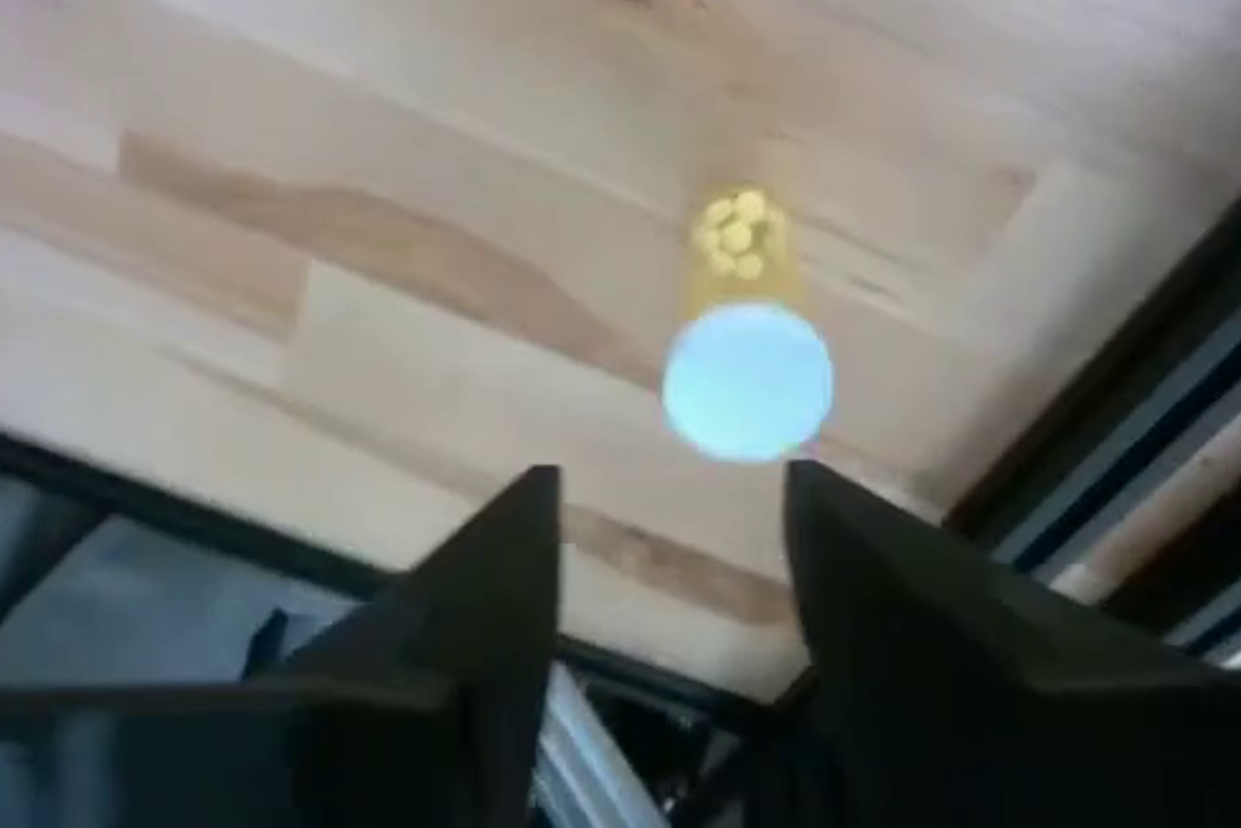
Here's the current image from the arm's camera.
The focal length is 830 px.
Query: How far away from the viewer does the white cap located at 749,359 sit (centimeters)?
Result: 13.5cm
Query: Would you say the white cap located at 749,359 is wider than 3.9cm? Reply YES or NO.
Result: NO
